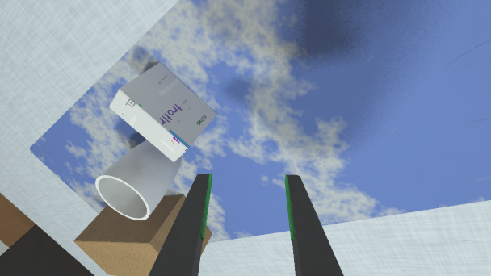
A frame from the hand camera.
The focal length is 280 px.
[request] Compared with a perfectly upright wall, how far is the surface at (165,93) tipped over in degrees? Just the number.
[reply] 0
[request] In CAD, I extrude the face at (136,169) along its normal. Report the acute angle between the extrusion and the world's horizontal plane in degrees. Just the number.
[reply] 2
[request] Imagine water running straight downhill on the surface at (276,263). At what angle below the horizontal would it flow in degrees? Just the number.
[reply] 0
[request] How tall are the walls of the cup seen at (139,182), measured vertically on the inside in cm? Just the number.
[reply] 6
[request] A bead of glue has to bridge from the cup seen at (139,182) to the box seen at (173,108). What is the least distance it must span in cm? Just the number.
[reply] 4
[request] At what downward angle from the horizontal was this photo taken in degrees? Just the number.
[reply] 46
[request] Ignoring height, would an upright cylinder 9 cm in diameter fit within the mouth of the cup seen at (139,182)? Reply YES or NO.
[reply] NO
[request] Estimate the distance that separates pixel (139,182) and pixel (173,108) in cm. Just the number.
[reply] 8
